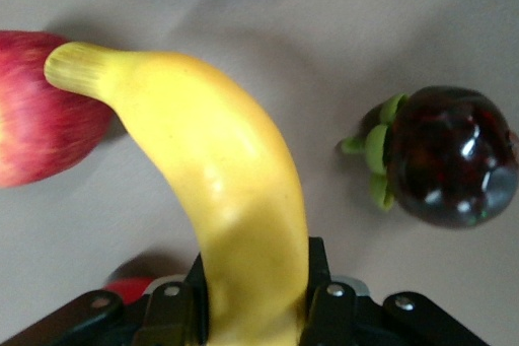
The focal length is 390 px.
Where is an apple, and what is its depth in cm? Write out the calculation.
Position in the image: (11, 122)
Edge pixels: (36, 32), (36, 180)
Size in pixels = 180 - 32 = 148 px
Real size ~ 6.4 cm
Distance = focal length * real size / size in pixels = 390 * 6.4 / 148 = 16.9 cm
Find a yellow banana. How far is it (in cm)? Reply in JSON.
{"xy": [219, 171], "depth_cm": 11.1}
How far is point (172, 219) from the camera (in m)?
0.230
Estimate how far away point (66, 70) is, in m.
0.129
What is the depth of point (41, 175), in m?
0.168
